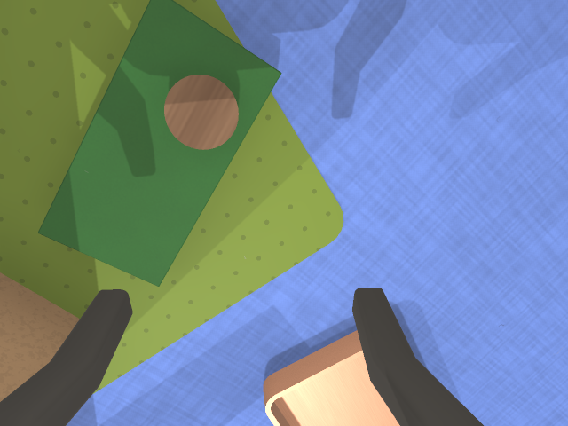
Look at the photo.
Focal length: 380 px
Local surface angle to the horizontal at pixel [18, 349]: 90°
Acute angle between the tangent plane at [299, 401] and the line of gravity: 90°
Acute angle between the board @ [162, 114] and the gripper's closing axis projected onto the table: 59°
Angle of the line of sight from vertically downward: 19°
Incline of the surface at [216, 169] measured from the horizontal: 0°
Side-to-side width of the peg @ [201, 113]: 2.7 cm
